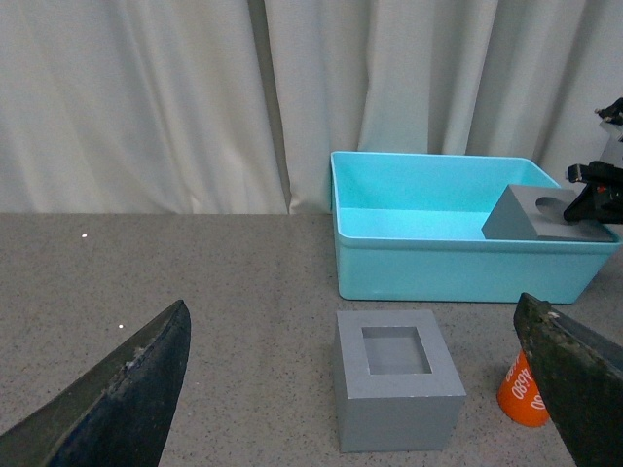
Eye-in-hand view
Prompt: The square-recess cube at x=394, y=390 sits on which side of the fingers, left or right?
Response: That's right.

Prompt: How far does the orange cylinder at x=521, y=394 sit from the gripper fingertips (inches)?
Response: 12.6 inches, roughly.

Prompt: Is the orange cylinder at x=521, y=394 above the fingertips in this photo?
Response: No.

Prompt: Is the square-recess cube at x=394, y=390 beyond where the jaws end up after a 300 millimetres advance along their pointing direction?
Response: no

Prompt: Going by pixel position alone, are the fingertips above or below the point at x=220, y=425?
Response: In the picture, the fingertips are above the point at x=220, y=425.

